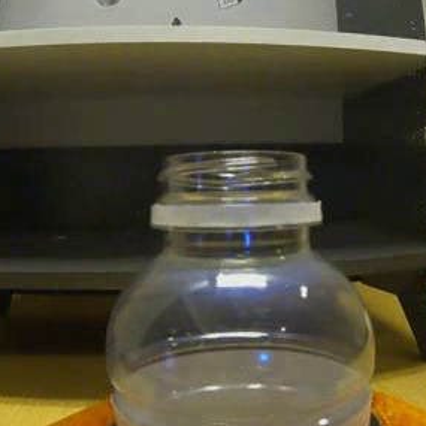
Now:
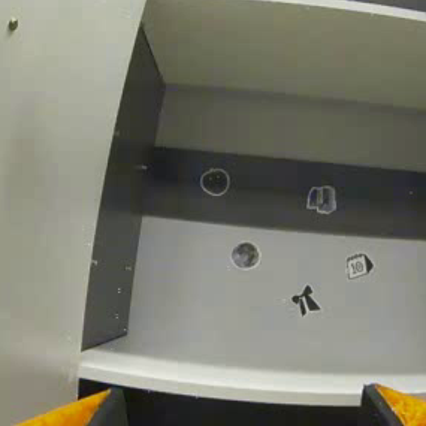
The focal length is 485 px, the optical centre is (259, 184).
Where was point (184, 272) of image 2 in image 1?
[46, 16]
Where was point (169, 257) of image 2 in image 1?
[31, 5]
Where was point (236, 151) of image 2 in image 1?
out of view
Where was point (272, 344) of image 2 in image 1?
hidden
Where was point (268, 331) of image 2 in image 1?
hidden
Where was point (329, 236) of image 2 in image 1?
out of view
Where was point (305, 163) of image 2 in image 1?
out of view
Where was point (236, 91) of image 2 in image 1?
out of view
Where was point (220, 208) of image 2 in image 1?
out of view
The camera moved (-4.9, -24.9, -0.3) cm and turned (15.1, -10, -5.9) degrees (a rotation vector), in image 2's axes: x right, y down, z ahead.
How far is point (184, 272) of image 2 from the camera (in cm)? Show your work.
In image 1: (46, 16)
Lens distortion: too large to triangulate
Depth ≈ 66.7 cm
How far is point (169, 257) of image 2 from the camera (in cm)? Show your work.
In image 1: (31, 5)
Lens distortion: too large to triangulate
Depth ≈ 67.1 cm
